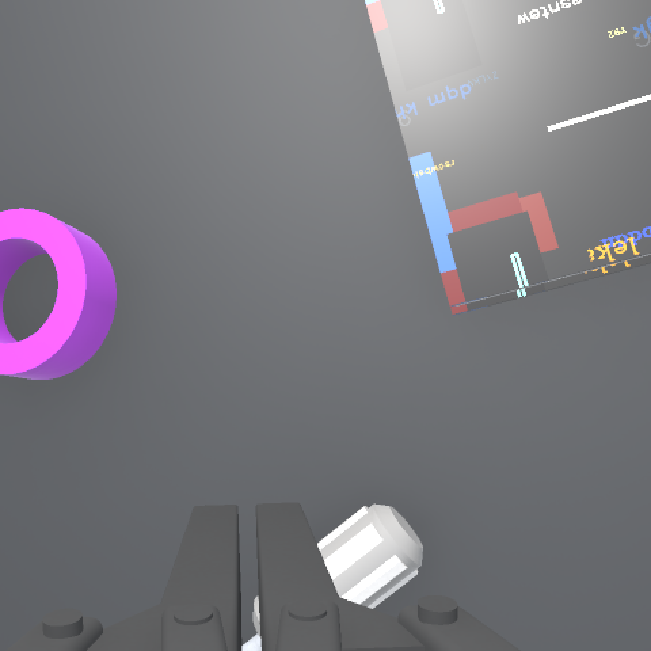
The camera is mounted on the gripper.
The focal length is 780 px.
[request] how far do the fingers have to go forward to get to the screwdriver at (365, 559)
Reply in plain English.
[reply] Moving straight along its axis, the tool tip reaches the level of the screwdriver at (365, 559) after 4.5 centimetres.
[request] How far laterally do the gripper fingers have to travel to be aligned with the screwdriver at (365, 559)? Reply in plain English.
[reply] The lateral shift required before the jaws line up with the screwdriver at (365, 559) is 2.9 centimetres right.
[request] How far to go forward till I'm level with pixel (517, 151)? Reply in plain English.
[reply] The axial distance from the jaws to pixel (517, 151) is 6.2 centimetres.
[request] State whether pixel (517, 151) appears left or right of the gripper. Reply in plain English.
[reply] To reach pixel (517, 151), the hand has to go right.
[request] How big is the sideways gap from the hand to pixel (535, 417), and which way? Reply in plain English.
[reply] The left/right displacement of pixel (535, 417) relative to the tool tip is 7.4 centimetres right.
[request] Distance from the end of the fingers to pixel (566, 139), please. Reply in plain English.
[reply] Straight-line range from the fingertips to pixel (566, 139): 13.0 centimetres.
